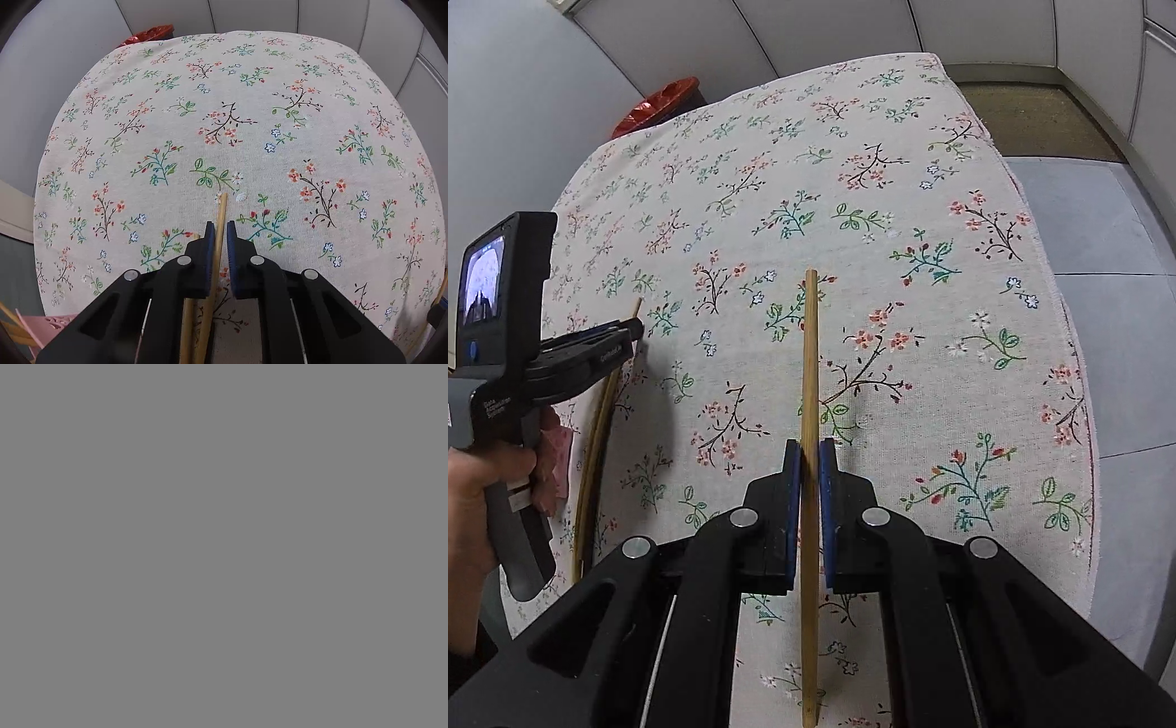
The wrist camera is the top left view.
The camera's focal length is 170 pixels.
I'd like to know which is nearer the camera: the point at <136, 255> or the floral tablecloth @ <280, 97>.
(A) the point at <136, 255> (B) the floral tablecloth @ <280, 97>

A

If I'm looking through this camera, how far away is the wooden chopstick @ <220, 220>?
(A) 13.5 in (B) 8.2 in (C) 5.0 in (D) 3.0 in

C

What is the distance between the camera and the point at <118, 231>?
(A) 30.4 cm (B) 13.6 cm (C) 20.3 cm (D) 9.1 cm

B

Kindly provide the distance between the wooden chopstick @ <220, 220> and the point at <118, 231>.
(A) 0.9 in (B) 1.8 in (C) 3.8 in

C

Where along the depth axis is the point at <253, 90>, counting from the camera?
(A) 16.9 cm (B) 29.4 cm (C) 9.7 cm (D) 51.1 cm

A

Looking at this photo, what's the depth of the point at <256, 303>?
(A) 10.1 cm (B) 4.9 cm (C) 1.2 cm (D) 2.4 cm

A

